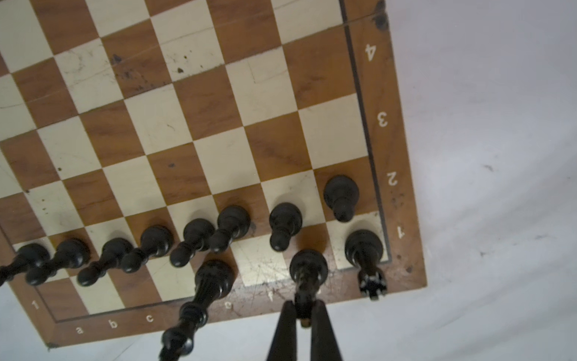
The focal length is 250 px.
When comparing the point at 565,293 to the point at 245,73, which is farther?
the point at 565,293

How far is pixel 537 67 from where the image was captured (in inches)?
3.99

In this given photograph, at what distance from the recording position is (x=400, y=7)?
0.10m

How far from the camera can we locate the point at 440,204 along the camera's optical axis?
125mm

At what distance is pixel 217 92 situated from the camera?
0.11 m

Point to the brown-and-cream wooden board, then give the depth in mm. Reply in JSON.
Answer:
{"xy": [376, 80], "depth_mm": 99}

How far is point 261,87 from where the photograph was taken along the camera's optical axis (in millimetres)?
107

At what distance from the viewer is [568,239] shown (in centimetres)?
12.0

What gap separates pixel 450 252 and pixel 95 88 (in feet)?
0.63

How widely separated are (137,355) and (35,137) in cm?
15.1

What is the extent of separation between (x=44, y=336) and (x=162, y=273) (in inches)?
4.09

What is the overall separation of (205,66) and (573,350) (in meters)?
0.24

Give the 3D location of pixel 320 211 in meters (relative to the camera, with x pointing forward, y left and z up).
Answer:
(0.119, -0.016, -0.013)

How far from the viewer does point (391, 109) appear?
0.331ft

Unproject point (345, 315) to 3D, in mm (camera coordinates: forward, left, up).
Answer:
(153, -35, -77)

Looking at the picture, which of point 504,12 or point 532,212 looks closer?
point 504,12

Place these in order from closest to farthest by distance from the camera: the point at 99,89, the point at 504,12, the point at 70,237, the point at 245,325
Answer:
the point at 504,12 → the point at 99,89 → the point at 70,237 → the point at 245,325

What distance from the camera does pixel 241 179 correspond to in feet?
0.39
